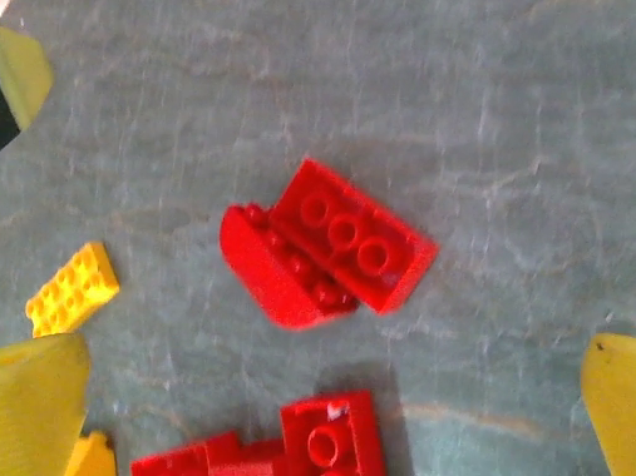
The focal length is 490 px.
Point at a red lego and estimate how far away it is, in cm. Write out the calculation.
Pixel: (331, 437)
Endpoints: (285, 445), (377, 433)
Span in pixels = sqrt((377 - 285)**2 + (445 - 433)**2) = 93 px
True span ~ 3.6 cm
Depth = focal length * true span / span in pixels = 490 * 3.6 / 93 = 19.0 cm
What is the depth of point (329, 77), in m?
0.234
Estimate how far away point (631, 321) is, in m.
0.163
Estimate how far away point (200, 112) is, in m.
0.270
